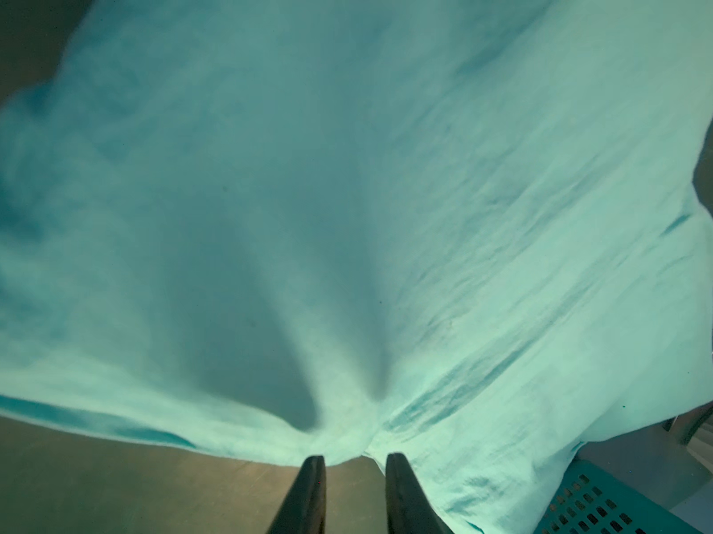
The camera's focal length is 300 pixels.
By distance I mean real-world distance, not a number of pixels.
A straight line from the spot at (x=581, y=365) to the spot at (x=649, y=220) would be 7.9 cm long.
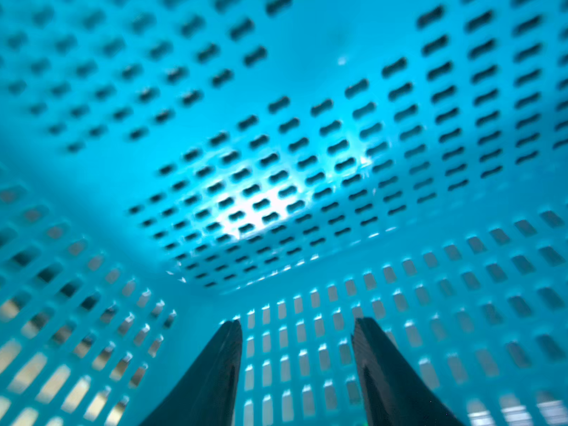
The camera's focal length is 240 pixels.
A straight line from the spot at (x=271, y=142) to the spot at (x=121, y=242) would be 11.7 cm long.
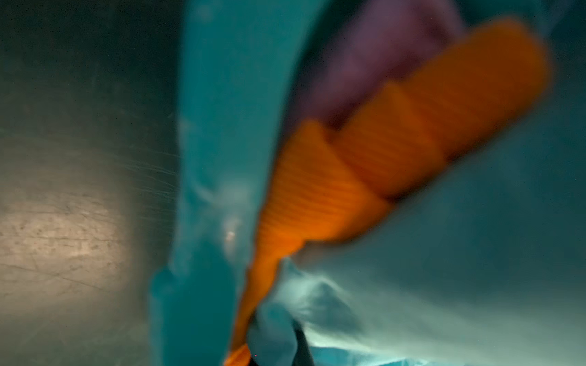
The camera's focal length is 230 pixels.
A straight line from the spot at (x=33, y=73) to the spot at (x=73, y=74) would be 1.1 cm long.
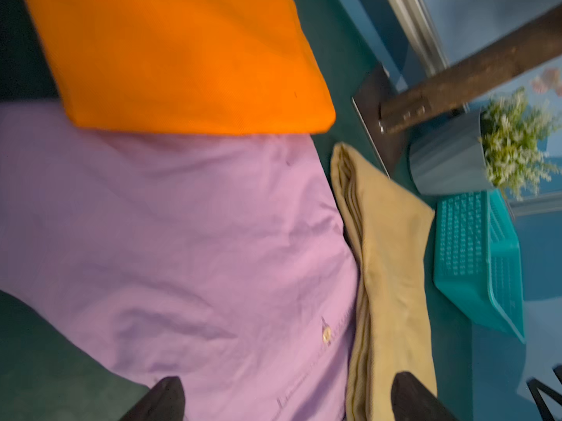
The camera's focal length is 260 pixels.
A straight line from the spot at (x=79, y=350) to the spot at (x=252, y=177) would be 15.6 cm long.
